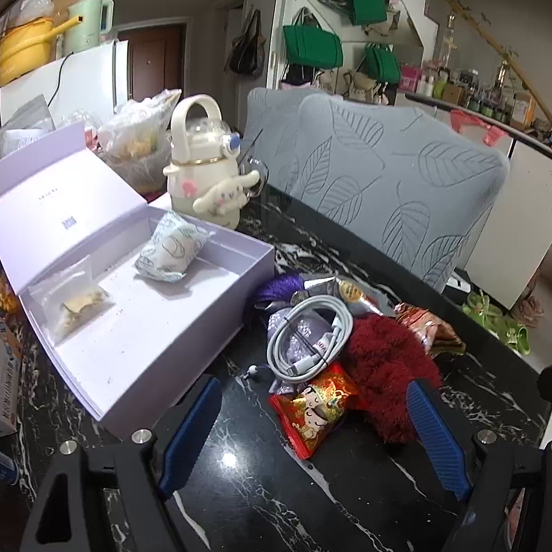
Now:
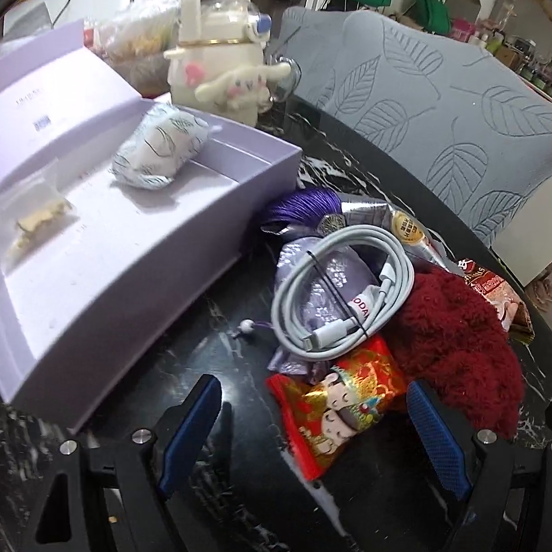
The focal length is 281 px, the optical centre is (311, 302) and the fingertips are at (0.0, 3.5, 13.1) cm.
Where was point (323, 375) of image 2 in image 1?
[303, 390]
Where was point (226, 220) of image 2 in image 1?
[230, 303]
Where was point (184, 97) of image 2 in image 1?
[183, 206]
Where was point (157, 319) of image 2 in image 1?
[191, 372]
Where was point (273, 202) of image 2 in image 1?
[260, 287]
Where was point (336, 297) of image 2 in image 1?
[305, 343]
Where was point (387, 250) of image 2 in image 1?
[334, 309]
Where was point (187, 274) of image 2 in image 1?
[208, 341]
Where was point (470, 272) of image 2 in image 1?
[401, 311]
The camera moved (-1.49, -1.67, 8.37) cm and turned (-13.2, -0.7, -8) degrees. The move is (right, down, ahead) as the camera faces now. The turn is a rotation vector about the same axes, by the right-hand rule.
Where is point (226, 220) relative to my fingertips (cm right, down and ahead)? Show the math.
Match in image 1: (230, 303)
Lens distortion: too large to triangulate
Estimated depth ≈ 14.5 cm
Right of the camera ≈ -4.7 cm
Down from the camera ≈ -4.5 cm
From the fingertips = (right, down, depth) − fingertips = (-4.7, -4.5, 14.5) − (0.0, 3.5, 13.1) = (-4.7, -8.0, 1.4) cm
Would the fingertips close on that exact spot? no
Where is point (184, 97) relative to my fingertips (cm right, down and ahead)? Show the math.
Match in image 1: (183, 206)
Lens distortion: too large to triangulate
Estimated depth ≈ 18.5 cm
Right of the camera ≈ -11.5 cm
Down from the camera ≈ -18.5 cm
From the fingertips = (right, down, depth) − fingertips = (-11.5, -18.5, 18.5) − (0.0, 3.5, 13.1) = (-11.5, -22.0, 5.4) cm
Would the fingertips close on that exact spot? no
